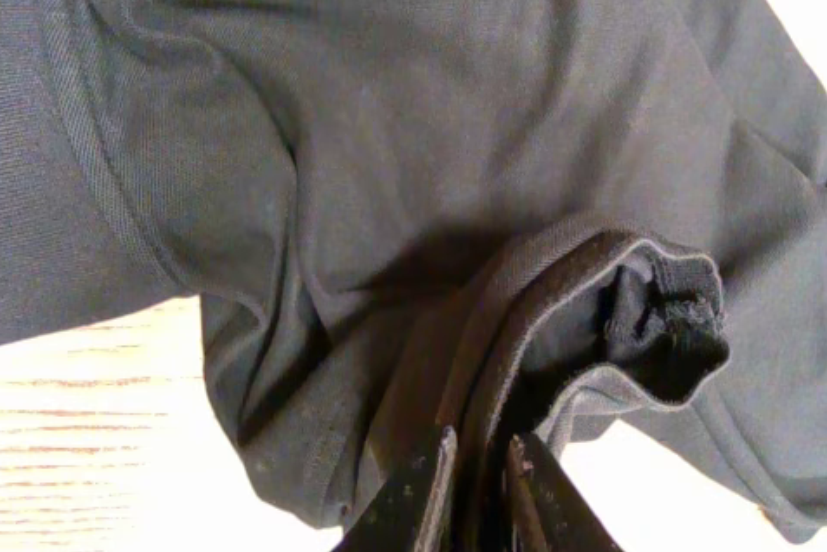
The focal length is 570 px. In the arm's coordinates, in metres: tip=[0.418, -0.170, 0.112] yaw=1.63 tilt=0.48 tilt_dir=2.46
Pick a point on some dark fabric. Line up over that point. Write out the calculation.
Dark fabric: at (481, 164)
Where the gripper would land: (386, 328)
Error right in the image ≈ 0.035 m
Error up in the image ≈ 0.054 m
Image right, in the arm's axes = (cos(yaw), sin(yaw)) = (cos(1.63), sin(1.63)) = (-0.059, 0.998)
Image up, in the arm's axes = (-sin(yaw), cos(yaw)) = (-0.998, -0.059)
Move = error right × image right + error up × image up = 0.035 × (-0.059, 0.998) + 0.054 × (-0.998, -0.059) = (-0.056, 0.032) m
New position = tip + move = (0.418, -0.170) + (-0.056, 0.032) = (0.362, -0.138) m
Distance to move = √((-0.056)² + 0.032²) = 0.064 m
Lined up before the move (within 0.02 m)? 0.064 ≥ 0.02, so no
